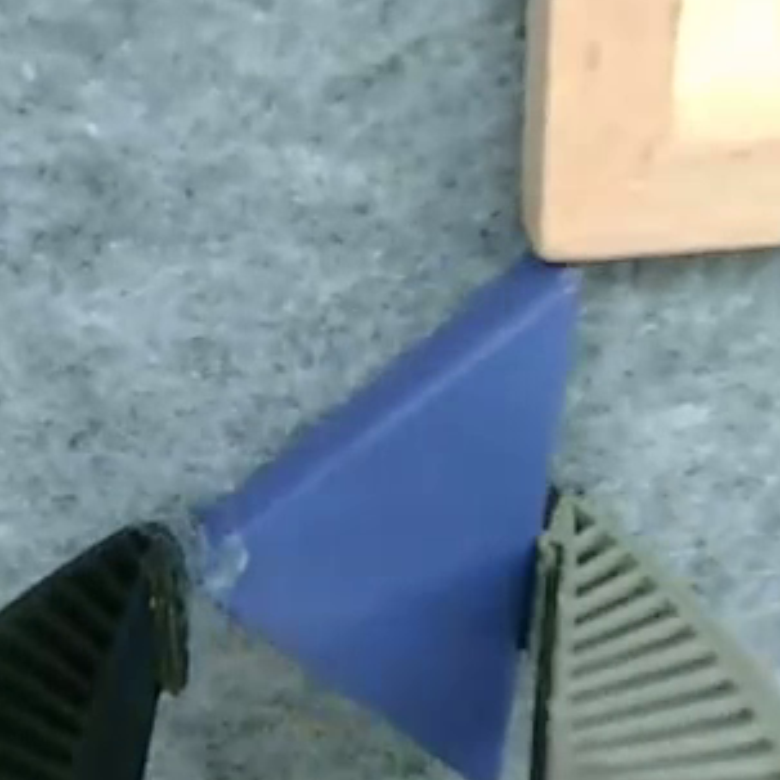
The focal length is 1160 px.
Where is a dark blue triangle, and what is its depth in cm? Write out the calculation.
Position in the image: (415, 500)
Opposite edges: (244, 479), (541, 529)
Size in the image = √((541 - 244)² + (529 - 479)²) = 301 px
Real size ≈ 2.9 cm
Depth = focal length × real size / size in the image = 1160 × 2.9 / 301 = 11.2 cm
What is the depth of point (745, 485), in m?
0.12
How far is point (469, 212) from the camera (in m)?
0.10
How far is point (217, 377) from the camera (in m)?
0.11
